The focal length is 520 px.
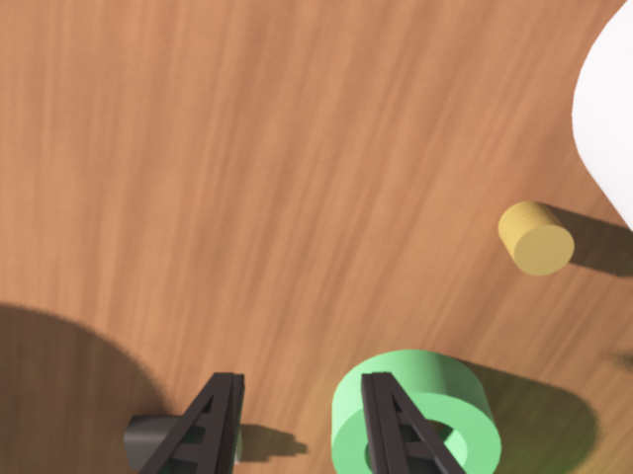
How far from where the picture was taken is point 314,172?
0.463ft

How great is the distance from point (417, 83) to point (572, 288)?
7.8cm

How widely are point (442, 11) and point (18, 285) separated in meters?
0.14

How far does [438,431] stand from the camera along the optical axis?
0.608 feet

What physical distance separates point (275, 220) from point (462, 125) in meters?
0.06

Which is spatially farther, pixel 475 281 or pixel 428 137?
pixel 475 281

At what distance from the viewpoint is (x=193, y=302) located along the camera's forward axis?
0.16 meters

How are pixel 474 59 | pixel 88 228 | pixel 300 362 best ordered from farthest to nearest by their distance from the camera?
pixel 300 362
pixel 88 228
pixel 474 59

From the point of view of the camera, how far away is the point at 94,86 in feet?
0.43

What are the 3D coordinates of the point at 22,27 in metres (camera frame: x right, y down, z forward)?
(-0.071, -0.051, 0.126)

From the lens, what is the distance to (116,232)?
152mm

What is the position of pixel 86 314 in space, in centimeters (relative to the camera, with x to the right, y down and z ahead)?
(-7.3, 2.5, 16.6)

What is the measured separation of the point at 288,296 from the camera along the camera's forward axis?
0.16 metres

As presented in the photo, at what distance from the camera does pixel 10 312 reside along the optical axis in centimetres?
16.7

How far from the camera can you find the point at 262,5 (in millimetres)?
122

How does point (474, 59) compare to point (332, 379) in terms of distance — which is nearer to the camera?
point (474, 59)

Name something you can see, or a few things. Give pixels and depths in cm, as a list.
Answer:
- cap (535, 238): 13.1 cm

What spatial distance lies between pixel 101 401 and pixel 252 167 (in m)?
0.11
